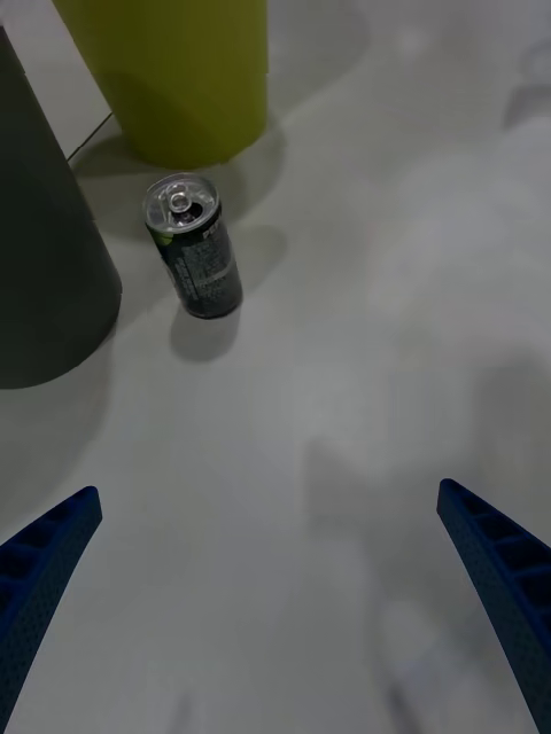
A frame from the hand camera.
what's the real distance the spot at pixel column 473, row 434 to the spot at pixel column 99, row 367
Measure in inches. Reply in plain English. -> roughly 11.3 inches
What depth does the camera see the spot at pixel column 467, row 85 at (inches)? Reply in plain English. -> It's roughly 18.6 inches from the lens.
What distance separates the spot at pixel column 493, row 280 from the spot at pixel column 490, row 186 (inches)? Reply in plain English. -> Roughly 4.2 inches.
